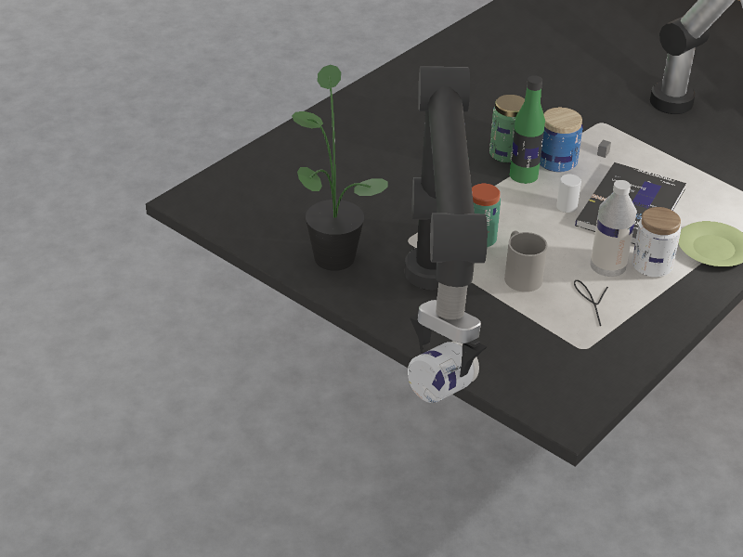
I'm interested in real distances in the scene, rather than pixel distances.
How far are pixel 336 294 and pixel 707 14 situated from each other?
3.361 ft

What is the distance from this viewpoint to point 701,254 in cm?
258.9

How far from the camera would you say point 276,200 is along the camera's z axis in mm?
2700

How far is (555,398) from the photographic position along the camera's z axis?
7.472ft

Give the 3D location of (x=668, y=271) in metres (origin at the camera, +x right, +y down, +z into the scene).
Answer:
(0.563, -0.013, 2.533)

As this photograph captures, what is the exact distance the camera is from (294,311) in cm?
369.4

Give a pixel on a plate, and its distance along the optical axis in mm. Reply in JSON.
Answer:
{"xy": [712, 243], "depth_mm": 2617}

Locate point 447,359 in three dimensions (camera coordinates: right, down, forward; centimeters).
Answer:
(12.0, 12.9, 212.2)

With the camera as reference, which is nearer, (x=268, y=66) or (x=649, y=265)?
(x=649, y=265)

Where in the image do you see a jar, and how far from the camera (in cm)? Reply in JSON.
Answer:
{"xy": [439, 372], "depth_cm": 210.3}

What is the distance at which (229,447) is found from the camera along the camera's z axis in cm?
329.1

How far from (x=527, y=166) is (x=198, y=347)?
3.981 ft

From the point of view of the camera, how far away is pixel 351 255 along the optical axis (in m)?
2.52

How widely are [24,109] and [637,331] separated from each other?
8.867 feet

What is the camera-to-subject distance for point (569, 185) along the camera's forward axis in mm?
2650

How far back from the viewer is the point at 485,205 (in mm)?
2526

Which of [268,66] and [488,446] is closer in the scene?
[488,446]

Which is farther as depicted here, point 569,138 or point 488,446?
point 488,446

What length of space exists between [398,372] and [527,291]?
106.6 cm
